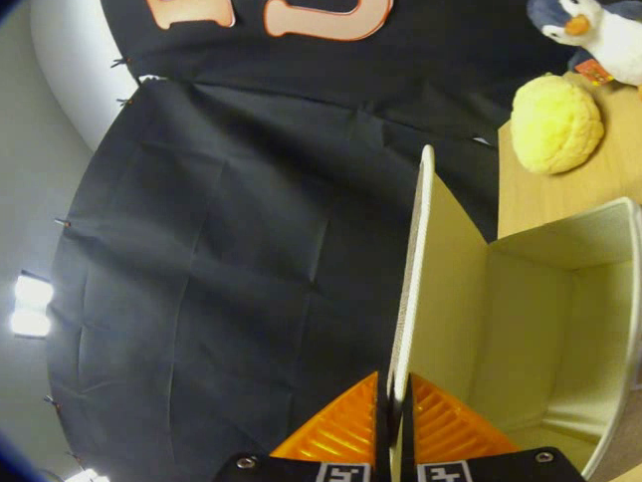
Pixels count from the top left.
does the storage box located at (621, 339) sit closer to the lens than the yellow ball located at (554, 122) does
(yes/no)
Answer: yes
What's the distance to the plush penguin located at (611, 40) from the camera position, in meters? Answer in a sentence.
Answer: Along the camera's viewing axis, the plush penguin located at (611, 40) is 0.192 m out.
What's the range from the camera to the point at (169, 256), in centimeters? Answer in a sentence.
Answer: The distance from the camera to the point at (169, 256) is 92.9 cm.
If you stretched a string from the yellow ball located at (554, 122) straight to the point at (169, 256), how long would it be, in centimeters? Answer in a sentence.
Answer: From the yellow ball located at (554, 122) to the point at (169, 256) it is 100.6 cm.
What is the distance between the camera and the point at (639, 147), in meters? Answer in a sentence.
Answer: The point at (639, 147) lies at roughly 0.252 m from the camera.
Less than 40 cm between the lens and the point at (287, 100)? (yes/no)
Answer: no
